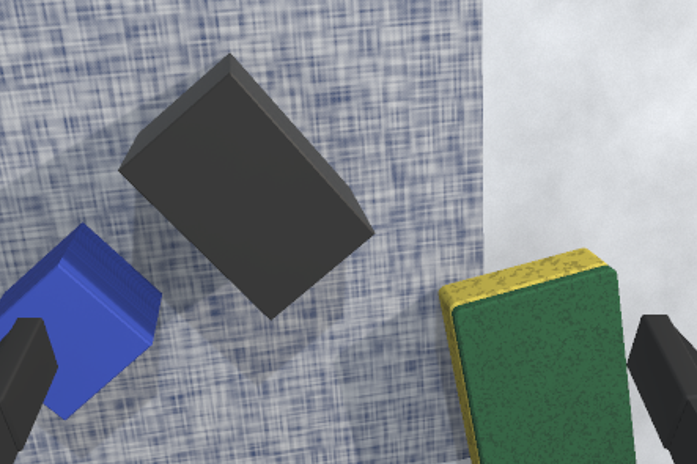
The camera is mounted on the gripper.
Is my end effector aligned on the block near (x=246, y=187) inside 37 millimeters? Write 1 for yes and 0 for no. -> 0
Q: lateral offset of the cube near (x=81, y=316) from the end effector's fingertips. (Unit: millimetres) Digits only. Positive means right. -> -93
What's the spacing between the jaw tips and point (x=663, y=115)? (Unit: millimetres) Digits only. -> 249
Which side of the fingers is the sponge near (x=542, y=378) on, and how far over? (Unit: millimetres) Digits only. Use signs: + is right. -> 91
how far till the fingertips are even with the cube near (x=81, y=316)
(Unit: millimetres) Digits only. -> 98
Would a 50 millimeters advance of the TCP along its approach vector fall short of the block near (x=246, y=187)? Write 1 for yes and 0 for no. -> 1
